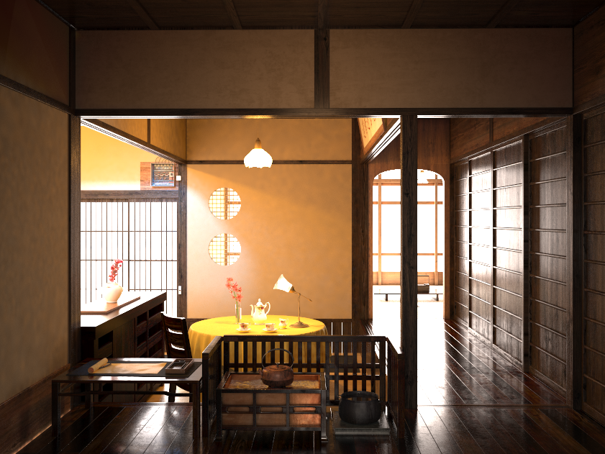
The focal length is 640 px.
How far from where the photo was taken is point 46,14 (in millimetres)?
3936

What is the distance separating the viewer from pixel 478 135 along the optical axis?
681 centimetres

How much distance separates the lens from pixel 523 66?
434 centimetres

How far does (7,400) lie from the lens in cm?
344

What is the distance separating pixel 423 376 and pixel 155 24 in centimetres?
340

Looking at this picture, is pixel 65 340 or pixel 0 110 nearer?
pixel 0 110

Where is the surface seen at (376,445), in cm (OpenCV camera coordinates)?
(42, 124, 366)

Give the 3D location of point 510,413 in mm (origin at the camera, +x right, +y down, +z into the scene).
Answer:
(1381, 1237, 4255)

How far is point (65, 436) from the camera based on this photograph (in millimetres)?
3802

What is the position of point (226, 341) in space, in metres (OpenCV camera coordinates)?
(-0.51, 0.78, 4.34)

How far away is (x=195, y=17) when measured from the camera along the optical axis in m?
4.14

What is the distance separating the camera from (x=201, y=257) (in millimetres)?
8284

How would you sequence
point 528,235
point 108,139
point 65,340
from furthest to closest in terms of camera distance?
point 108,139 > point 528,235 > point 65,340

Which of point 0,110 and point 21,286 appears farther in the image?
point 21,286

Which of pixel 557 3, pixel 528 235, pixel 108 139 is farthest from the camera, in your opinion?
pixel 108 139

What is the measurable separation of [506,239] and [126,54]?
3694mm

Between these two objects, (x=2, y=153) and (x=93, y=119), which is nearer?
(x=2, y=153)

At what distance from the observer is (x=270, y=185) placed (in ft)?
27.1

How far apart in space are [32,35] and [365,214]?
5.19 meters

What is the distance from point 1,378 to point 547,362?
12.8 ft

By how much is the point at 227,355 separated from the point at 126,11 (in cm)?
234

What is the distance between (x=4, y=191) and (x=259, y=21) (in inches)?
76.4

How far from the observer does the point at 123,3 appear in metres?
3.88
